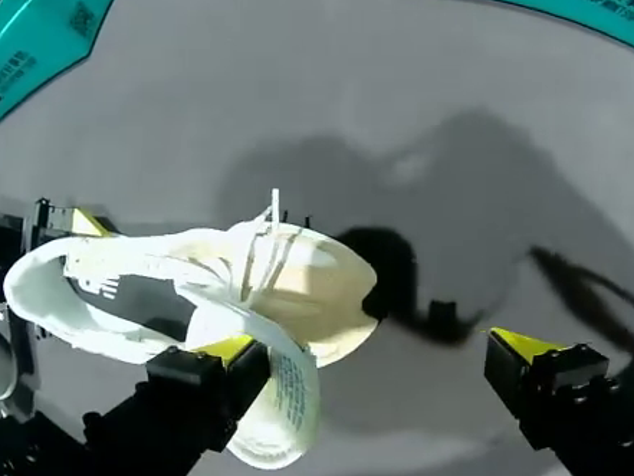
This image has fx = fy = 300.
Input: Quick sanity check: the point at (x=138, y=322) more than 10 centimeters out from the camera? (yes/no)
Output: yes
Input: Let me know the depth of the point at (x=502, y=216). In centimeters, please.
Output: About 21.0 centimeters.
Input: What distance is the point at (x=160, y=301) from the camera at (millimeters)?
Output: Its depth is about 244 millimeters.
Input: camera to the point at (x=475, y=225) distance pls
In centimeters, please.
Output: The camera is 21.3 centimeters from the point at (x=475, y=225).
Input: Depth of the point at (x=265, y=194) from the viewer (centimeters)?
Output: It's 23.2 centimeters away.
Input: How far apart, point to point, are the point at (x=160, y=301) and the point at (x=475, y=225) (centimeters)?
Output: Approximately 27.3 centimeters.
